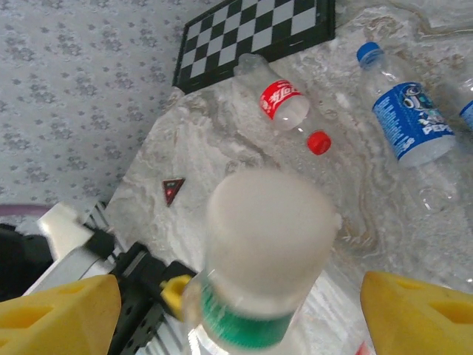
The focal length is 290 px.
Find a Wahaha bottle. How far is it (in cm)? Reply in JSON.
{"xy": [283, 103], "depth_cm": 41.2}
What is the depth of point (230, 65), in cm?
54.8
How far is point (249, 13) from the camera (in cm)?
56.1
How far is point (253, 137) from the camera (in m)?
0.507
